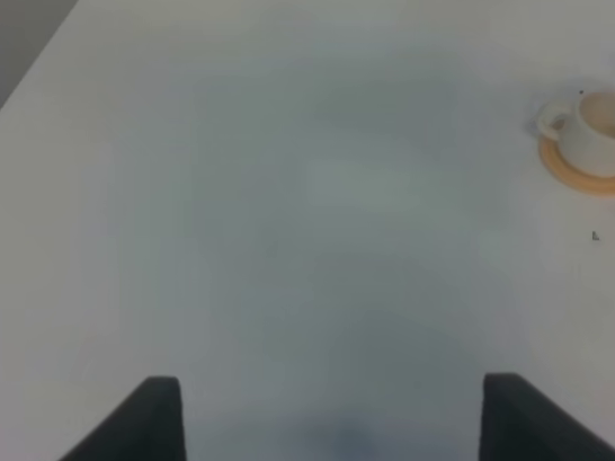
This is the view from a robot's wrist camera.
In this image, the depth of the teacup at (x=605, y=132) is roughly 48.2 centimeters.
Pixel (x=136, y=317) sits 40.4 centimeters from the camera.
From the look of it, pixel (x=148, y=134) is 49.3 centimeters from the camera.
